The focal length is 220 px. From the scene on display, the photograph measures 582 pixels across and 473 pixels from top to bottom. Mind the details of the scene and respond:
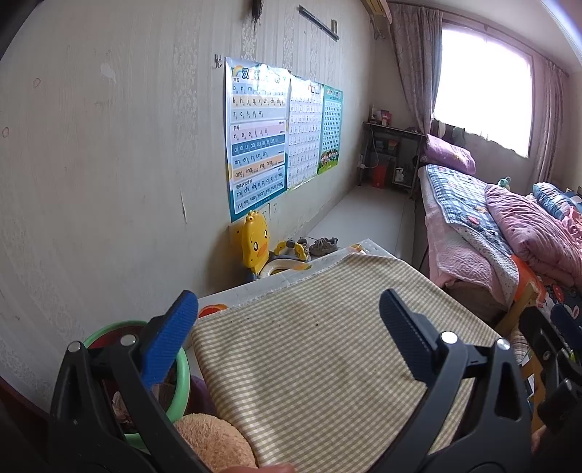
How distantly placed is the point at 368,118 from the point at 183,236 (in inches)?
96.55

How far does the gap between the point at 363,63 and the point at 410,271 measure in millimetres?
2119

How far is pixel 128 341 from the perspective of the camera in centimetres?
6.3

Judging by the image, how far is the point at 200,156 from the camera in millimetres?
598

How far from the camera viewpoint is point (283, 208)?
1.14 meters

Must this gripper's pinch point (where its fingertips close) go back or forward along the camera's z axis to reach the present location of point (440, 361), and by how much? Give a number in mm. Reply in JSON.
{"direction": "back", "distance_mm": 71}

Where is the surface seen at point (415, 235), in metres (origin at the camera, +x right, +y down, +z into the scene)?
(0.963, 0.049, 1.534)

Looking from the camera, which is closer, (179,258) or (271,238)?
(179,258)

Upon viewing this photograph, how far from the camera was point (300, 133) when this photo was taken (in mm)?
1064

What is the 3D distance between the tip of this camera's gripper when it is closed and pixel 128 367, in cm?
9.8

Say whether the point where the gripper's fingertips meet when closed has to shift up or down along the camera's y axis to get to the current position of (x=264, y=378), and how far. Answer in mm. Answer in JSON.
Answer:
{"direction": "down", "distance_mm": 199}

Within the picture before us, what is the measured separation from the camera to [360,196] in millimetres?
2177

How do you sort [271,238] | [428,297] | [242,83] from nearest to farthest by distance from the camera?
[428,297] → [242,83] → [271,238]

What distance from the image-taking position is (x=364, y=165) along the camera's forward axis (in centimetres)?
233.0

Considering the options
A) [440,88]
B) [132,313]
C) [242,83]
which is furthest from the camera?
[440,88]

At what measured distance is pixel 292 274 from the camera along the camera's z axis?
0.51 metres

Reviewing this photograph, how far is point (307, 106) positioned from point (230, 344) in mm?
1106

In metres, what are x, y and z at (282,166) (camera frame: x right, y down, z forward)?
(-0.034, -0.291, 1.021)

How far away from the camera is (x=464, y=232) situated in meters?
0.58

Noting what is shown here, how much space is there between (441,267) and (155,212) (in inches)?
31.69

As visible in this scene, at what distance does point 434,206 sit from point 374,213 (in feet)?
2.95

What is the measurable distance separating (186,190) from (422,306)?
26.93 inches

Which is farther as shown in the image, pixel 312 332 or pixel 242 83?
pixel 242 83

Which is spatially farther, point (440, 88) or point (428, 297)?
point (440, 88)

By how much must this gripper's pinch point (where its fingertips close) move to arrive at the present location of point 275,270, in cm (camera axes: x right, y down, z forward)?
(-6.2, 14.4, 84.1)

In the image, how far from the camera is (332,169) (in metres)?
1.64

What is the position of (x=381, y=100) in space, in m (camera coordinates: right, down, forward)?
(1.105, -1.550, 2.224)
